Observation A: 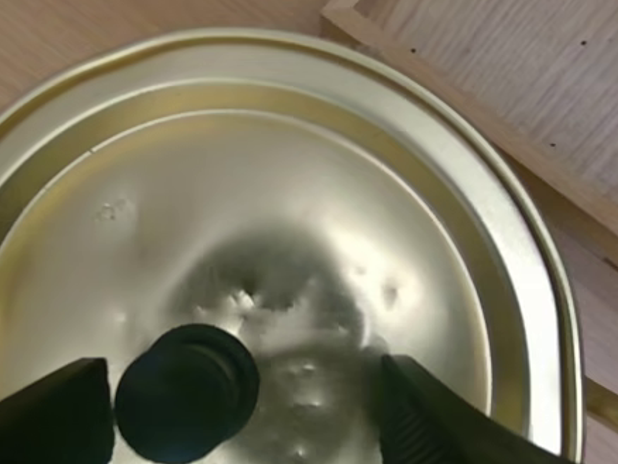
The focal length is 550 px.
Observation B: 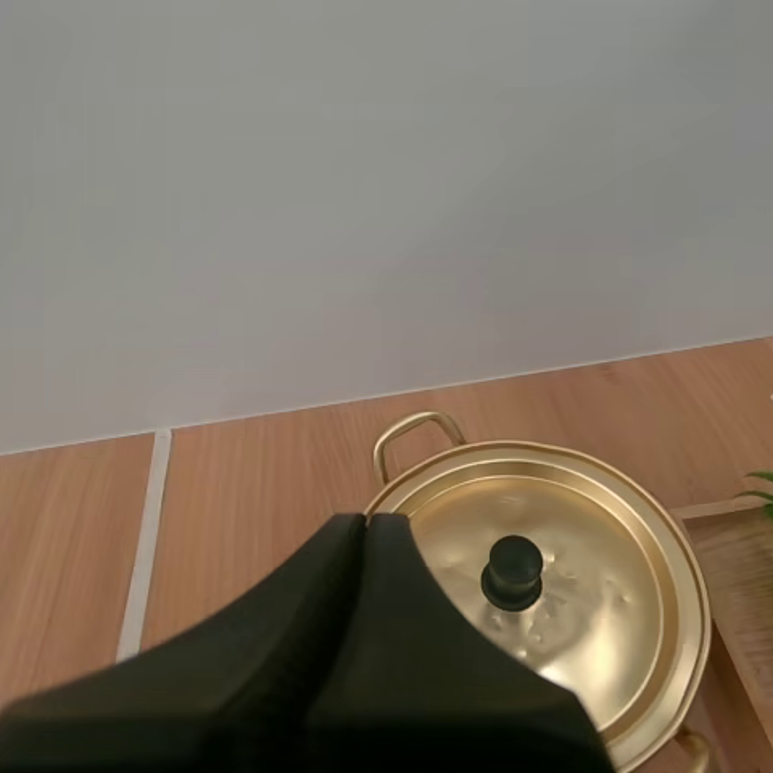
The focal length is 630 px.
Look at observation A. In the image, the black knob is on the left.
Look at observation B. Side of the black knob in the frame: right.
